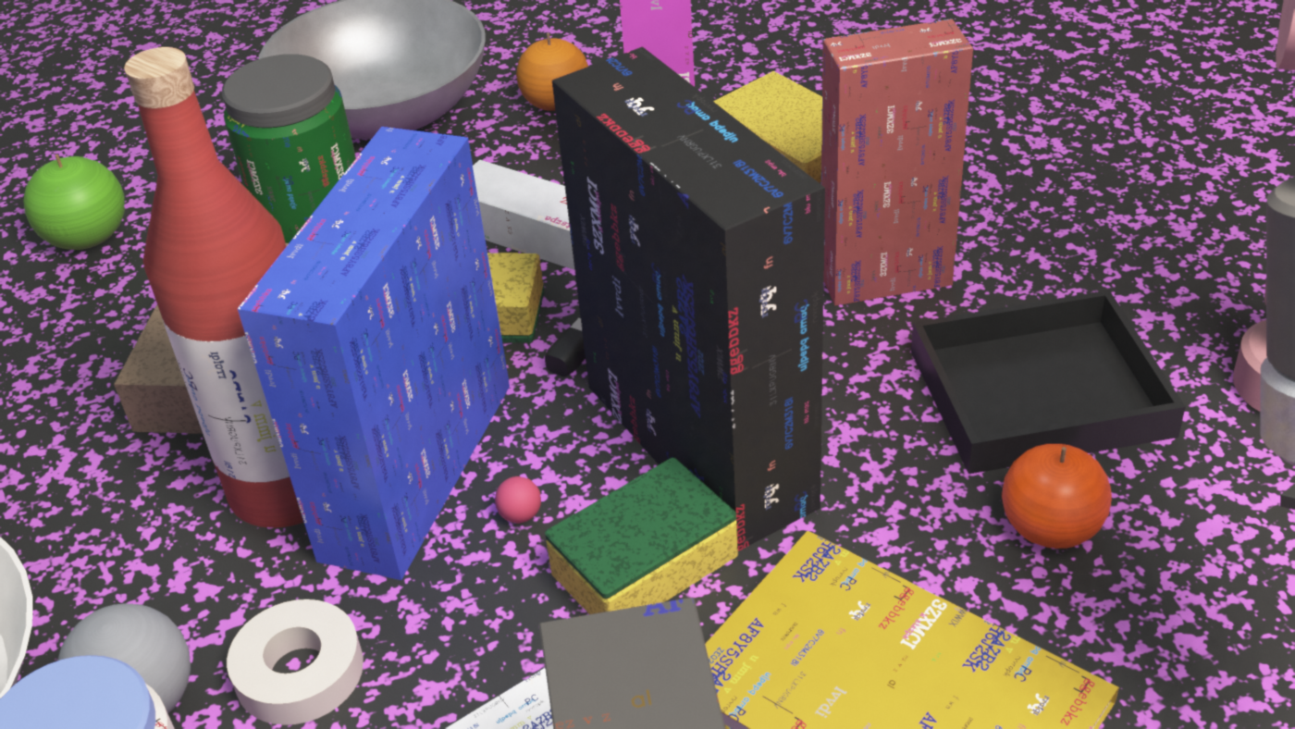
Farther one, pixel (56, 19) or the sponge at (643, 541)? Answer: pixel (56, 19)
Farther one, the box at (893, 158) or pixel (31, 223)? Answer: pixel (31, 223)
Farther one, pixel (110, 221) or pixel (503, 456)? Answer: pixel (110, 221)
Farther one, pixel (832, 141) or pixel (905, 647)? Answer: pixel (832, 141)
